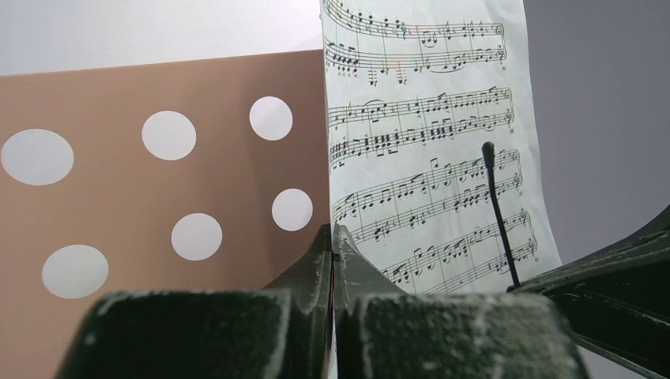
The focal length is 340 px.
- What's the spatial distance between the white page @ x=442, y=118 and the spot at x=114, y=49?
- About 157 mm apart.
- Can you measure the spot at x=292, y=226 to the spot at x=451, y=345?
- It comes to 133 mm.
- What's the camera depth reading for the spot at x=344, y=115?
- Somewhere near 157 mm.
- dist the spot at x=146, y=209 to the spot at x=127, y=29?
- Somewhere around 70 mm.
- Would you say the white page @ x=442, y=118 or the spot at x=114, y=49 is farther from the camera?
- The white page @ x=442, y=118, by depth.
- What's the camera's distance to the spot at x=127, y=29?
- 130 mm, roughly.
- In terms of depth, which comes first from the camera: the spot at x=451, y=345 or the spot at x=20, y=181?
- The spot at x=451, y=345 is nearer the lens.
- Check which of the spot at x=292, y=226 and the spot at x=146, y=209 is farther from the camera.
- The spot at x=292, y=226, I'd say.
